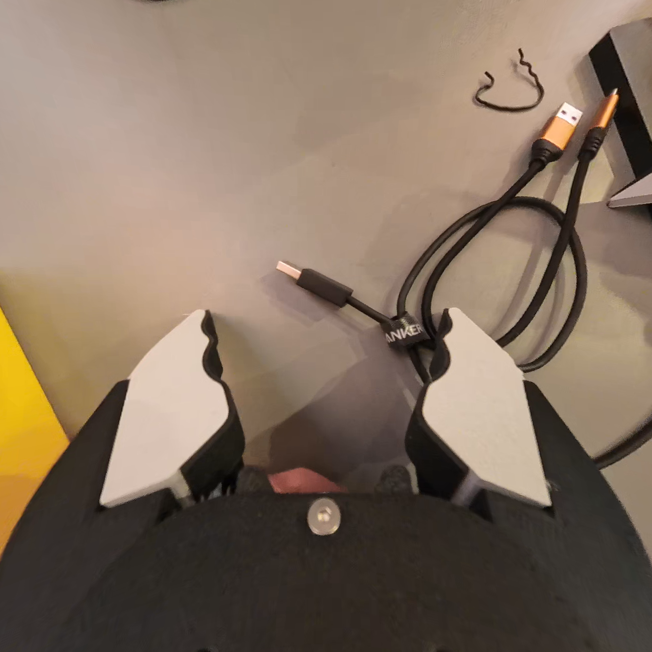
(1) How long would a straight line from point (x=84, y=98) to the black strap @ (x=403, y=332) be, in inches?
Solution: Roughly 8.3 inches in a straight line.
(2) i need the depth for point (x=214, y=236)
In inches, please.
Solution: About 5.6 inches.
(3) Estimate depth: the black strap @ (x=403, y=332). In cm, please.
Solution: About 12.5 centimetres.
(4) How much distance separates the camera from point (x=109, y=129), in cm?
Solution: Roughly 14.8 centimetres.
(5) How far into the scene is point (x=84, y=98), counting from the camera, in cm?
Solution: Approximately 14.9 centimetres.
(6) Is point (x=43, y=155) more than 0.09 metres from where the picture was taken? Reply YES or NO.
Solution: YES
